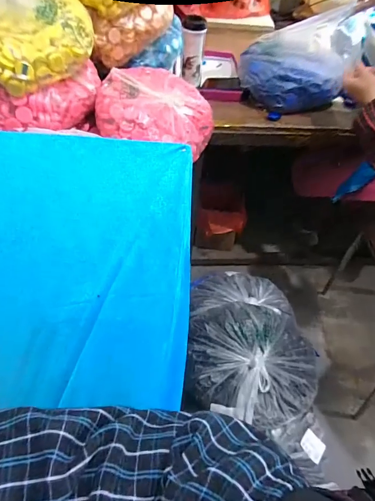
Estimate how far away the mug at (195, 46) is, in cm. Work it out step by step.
Edge pixels: (194, 14), (194, 85)
True size ≈ 20.1 cm
Size in pixels = 85 − 14 = 71 px
Focal length ≈ 320 px
Distance = focal length × true size ÷ size in pixels = 320 × 20.1 ÷ 71 = 90.6 cm
